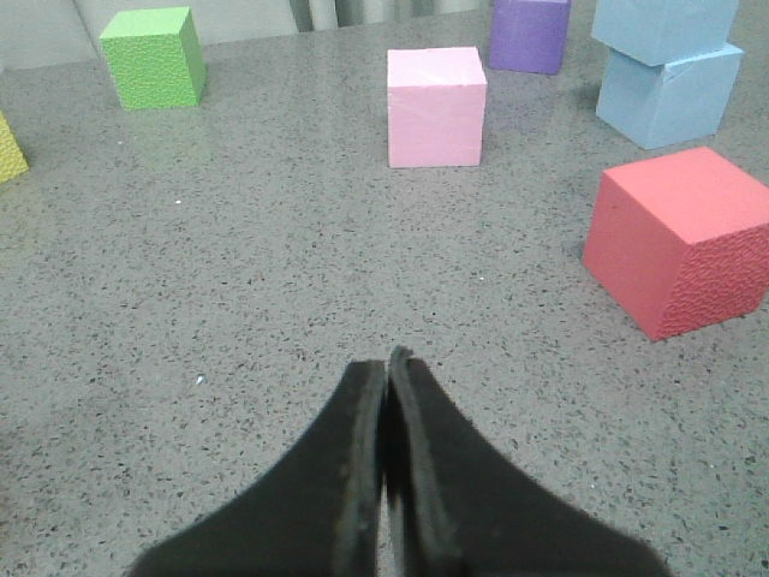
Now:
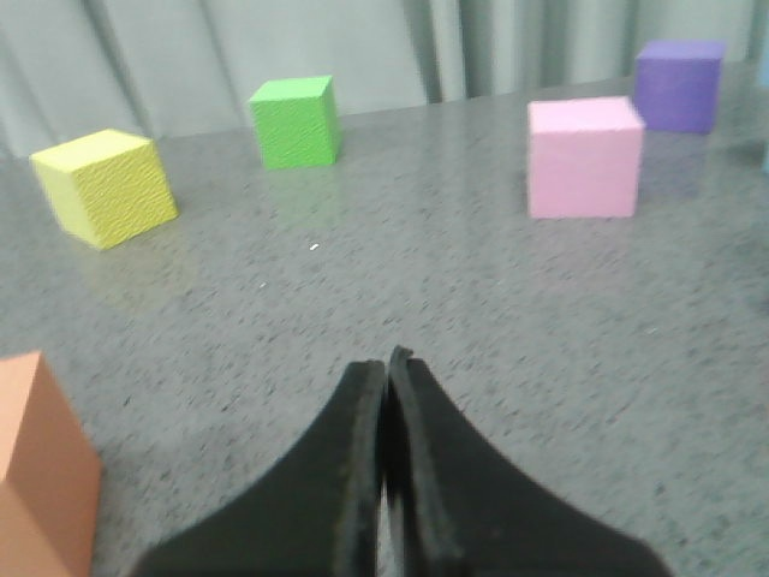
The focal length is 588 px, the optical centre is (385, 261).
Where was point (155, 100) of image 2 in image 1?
out of view
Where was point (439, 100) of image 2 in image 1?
[308, 27]
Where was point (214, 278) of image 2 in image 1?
[73, 241]
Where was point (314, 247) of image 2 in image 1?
[178, 202]
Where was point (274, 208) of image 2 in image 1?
[135, 158]
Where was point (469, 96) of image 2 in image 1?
[339, 24]
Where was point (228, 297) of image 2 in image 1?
[90, 262]
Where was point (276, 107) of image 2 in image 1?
[129, 46]
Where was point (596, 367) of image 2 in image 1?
[434, 315]
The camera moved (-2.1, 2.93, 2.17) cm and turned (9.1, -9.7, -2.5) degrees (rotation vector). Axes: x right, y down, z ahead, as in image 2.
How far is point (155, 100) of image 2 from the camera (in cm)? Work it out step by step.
In image 1: out of view, so can't triangulate
Depth ≈ 58.7 cm
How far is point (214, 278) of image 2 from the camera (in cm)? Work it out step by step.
In image 1: (73, 241)
Lens distortion: small
Corrected for the turn = (73, 241) rotated by (-9.1, 9.7, 2.5) degrees = (189, 322)
Disparity in y = 322 - 278 = 44 px
Pixels from centre = 322 - 261 = 61 px
Depth = (focal length × move down - pixels from centre × move ahead) / disparity = (588 × 2.93 - 61 × 2.17) / 44 = (1722.84 - 132.37) / 44 = 1590.47 / 44 = 36.1 cm
